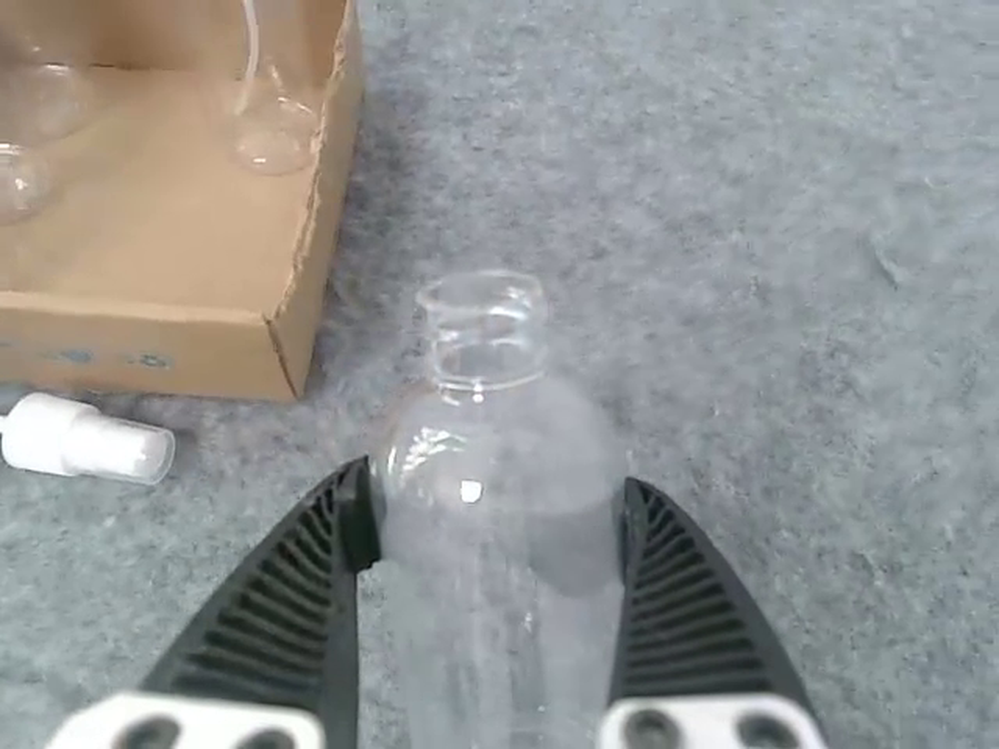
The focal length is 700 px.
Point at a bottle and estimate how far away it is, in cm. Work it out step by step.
Pixel: (504, 623)
Edge pixels: (386, 509), (614, 509)
Apparent size = 614 - 386 = 228 px
Physical size ≈ 4.2 cm
Depth = focal length · physical size / apparent size = 700 · 4.2 / 228 = 12.9 cm
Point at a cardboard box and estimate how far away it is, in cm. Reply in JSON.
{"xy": [172, 272], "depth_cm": 25.8}
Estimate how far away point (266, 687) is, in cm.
8.3
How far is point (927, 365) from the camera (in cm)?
25.4
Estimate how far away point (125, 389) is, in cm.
22.9
